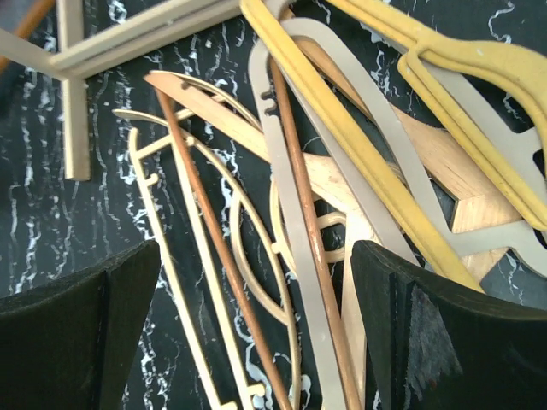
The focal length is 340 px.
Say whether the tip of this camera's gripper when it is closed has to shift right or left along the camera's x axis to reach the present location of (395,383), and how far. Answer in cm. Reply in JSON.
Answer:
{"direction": "right", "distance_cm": 4.5}

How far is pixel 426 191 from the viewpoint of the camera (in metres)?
0.239

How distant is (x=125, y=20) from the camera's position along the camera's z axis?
0.407 metres

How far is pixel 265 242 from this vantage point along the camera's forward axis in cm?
31.2

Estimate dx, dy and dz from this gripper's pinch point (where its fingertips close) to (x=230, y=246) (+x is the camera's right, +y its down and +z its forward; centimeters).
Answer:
(-3.5, 2.1, 18.5)

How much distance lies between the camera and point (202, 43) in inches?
14.16

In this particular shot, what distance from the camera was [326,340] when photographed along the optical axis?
24.7 cm

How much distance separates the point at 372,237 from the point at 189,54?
277mm

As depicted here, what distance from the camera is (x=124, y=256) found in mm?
116

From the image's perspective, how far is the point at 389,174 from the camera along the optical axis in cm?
23.0

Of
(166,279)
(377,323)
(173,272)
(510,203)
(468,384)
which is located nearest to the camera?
(468,384)

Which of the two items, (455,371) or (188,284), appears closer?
(455,371)

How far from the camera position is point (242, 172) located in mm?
334

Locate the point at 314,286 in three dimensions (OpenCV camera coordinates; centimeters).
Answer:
(3.0, 6.0, 25.6)

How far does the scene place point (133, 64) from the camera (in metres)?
0.398

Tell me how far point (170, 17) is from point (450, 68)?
0.869 ft

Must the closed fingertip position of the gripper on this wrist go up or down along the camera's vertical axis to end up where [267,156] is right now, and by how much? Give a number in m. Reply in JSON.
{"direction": "up", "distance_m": 0.061}

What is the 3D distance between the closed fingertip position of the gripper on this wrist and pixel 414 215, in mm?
126

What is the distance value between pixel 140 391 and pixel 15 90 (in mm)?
456

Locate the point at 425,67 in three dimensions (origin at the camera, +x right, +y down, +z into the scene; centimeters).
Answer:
(11.0, -10.3, 24.3)

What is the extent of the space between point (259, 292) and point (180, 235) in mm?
112

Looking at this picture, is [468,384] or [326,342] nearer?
[468,384]

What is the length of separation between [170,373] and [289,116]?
294 millimetres

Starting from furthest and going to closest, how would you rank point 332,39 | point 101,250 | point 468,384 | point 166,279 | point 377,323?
point 101,250
point 166,279
point 332,39
point 377,323
point 468,384

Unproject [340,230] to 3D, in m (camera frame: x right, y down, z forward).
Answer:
(0.058, 0.019, 0.293)

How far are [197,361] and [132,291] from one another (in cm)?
23.5

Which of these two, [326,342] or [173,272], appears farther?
[173,272]
